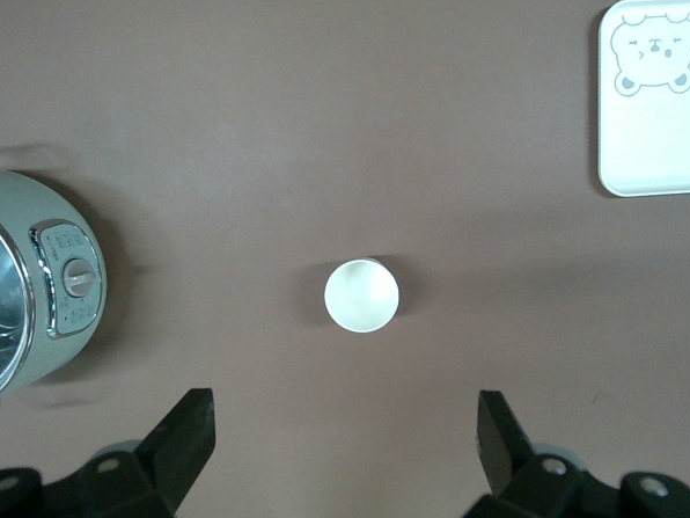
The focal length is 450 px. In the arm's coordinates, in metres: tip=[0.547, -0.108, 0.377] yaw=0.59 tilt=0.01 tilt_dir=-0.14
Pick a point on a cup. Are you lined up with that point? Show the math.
Cup: at (361, 292)
Where the gripper would land: (363, 269)
Offset right in the image ≈ -0.003 m
Offset up in the image ≈ -0.032 m
Image right, in the arm's axes = (cos(yaw), sin(yaw)) = (cos(0.59), sin(0.59)) = (0.831, 0.556)
Image up, in the arm's axes = (-sin(yaw), cos(yaw)) = (-0.556, 0.831)
Move = offset right × image right + offset up × image up = -0.003 × (0.831, 0.556) + (-0.032) × (-0.556, 0.831) = (0.015, -0.028) m
New position = tip + move = (0.547, -0.108) + (0.015, -0.028) = (0.562, -0.136) m
Distance to move = √(0.015² + (-0.028)²) = 0.032 m
Lined up (within 0.02 m)? 0.032 ≥ 0.02, so no
